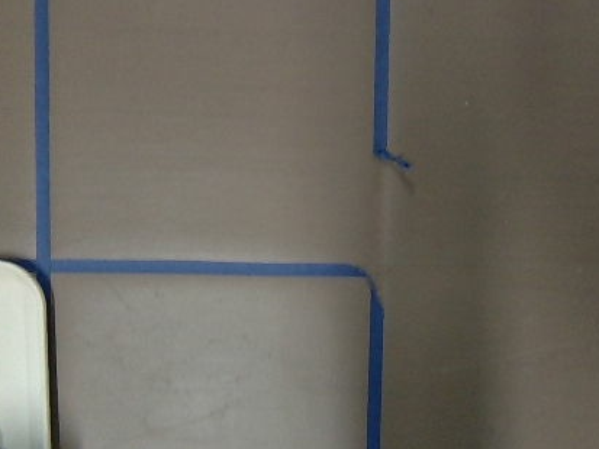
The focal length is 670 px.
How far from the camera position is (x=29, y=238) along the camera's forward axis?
0.495m

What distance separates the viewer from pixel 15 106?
0.491 meters

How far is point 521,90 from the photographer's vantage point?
47.5cm

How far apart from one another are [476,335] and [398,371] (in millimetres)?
63

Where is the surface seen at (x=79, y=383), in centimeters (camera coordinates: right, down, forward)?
(-16.0, 11.6, 49.9)

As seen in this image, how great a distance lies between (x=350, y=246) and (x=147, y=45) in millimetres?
203

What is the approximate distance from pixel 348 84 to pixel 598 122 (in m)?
0.182

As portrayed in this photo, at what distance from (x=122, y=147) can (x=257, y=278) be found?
134 mm

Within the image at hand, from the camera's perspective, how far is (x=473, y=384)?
0.486 m

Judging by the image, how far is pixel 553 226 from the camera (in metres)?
0.479

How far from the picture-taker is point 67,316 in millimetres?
497

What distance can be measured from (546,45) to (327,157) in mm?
176

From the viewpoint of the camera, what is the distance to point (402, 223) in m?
0.483

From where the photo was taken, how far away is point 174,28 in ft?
1.586

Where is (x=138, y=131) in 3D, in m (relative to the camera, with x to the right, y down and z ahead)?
(-0.114, -0.067, 0.488)

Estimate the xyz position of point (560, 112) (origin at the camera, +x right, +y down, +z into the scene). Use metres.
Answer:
(0.188, -0.081, 0.474)

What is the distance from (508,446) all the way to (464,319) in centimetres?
10.2

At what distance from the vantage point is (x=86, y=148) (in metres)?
0.490
